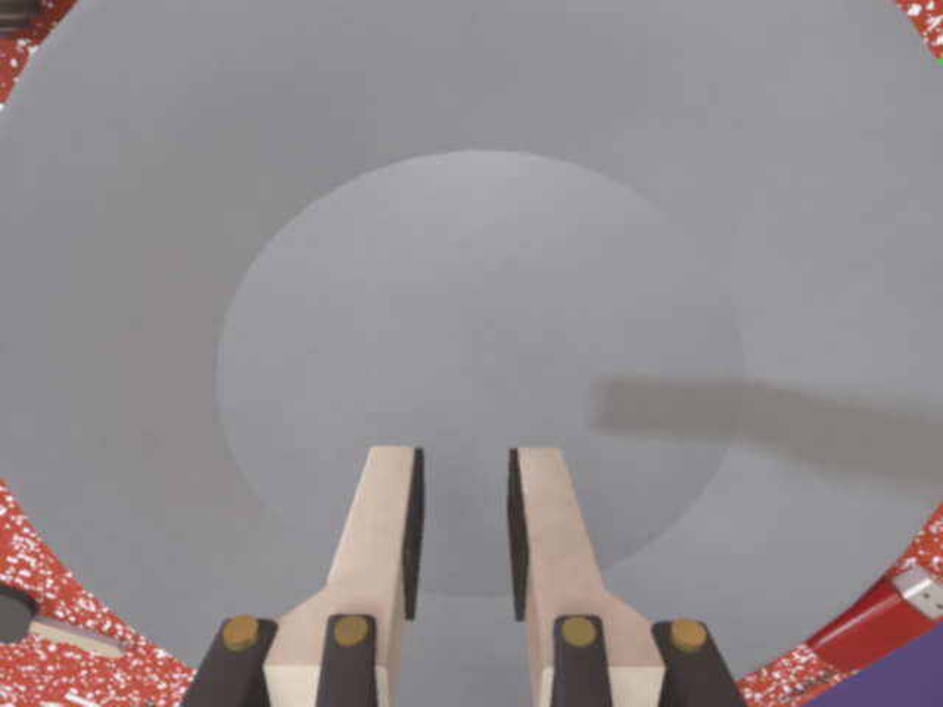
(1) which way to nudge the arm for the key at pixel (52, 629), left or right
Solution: Left.
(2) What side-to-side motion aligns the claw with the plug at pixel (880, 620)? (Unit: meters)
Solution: 0.13 m to the right.
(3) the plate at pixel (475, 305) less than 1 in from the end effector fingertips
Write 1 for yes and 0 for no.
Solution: 0
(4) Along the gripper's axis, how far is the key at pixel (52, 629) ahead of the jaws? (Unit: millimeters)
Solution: Approx. 41 mm.
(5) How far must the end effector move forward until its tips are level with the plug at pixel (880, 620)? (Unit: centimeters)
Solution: Approx. 3 cm.
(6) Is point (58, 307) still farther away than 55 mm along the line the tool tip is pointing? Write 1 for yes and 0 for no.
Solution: 0
